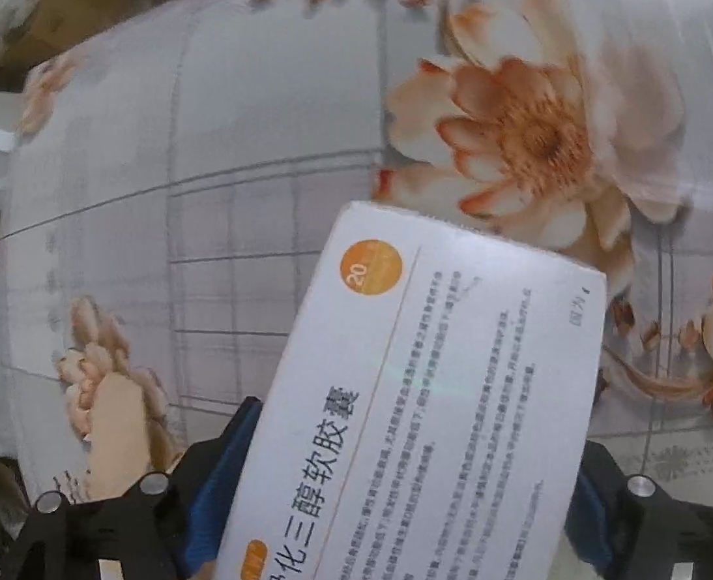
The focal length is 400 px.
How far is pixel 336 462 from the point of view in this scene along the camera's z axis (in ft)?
0.25

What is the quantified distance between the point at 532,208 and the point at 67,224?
234 millimetres

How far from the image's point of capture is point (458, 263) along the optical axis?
0.289 ft

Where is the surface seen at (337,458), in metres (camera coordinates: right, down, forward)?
(-0.004, 0.034, 0.075)

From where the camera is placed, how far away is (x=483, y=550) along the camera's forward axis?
6.6 cm

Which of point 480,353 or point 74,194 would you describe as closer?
point 480,353

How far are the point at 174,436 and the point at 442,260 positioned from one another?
147 mm

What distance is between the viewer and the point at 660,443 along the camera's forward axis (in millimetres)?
103

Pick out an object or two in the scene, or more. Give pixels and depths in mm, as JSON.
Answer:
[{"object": "medicine box", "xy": [417, 438], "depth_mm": 76}]

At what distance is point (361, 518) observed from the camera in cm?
7.0

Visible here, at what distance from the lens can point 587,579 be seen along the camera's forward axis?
108mm

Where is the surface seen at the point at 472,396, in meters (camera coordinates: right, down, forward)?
(0.024, 0.022, 0.078)

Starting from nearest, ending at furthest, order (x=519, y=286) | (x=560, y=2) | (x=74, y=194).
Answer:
(x=519, y=286) < (x=560, y=2) < (x=74, y=194)

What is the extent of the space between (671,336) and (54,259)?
11.88 inches

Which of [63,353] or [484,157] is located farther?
[63,353]

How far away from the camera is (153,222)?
6.36 inches

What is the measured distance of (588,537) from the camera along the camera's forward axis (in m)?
0.06

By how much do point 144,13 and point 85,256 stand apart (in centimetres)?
15.6
